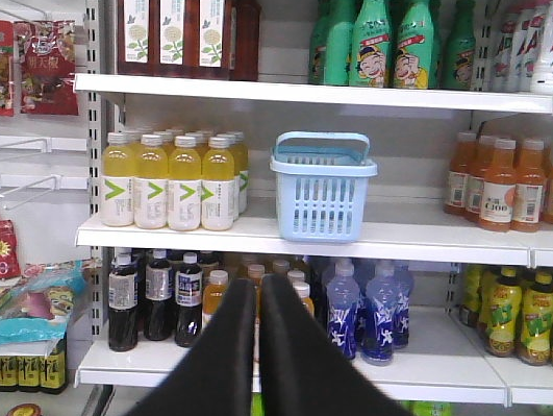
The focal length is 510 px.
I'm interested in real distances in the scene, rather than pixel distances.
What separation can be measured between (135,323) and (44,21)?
72.3cm

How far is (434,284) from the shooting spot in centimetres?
139.5

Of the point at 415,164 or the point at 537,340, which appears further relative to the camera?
the point at 415,164

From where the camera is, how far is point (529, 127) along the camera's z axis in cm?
131.0

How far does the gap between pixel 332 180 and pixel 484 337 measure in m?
0.602

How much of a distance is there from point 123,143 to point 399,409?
97.5 cm

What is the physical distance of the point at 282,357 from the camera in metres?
0.084

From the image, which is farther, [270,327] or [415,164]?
[415,164]

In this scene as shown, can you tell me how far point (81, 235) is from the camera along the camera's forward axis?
3.174 feet

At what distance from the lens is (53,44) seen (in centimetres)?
115.7

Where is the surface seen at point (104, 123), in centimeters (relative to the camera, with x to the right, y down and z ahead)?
(-43.4, -21.3, 127.8)

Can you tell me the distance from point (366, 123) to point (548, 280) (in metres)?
0.532

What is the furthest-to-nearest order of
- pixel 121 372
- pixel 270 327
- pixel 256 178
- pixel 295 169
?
pixel 256 178 > pixel 121 372 > pixel 295 169 > pixel 270 327

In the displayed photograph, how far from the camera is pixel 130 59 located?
0.940 meters

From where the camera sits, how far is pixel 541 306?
1136 mm

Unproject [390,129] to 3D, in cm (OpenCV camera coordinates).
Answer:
(28.4, -19.6, 129.9)

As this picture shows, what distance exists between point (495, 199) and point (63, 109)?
3.258ft

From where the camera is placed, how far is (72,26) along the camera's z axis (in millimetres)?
1150

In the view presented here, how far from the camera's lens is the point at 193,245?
986 mm

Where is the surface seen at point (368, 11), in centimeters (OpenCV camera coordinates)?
(16.6, -35.6, 93.1)

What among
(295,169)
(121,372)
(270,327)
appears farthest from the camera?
(121,372)

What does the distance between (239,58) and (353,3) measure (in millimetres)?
304
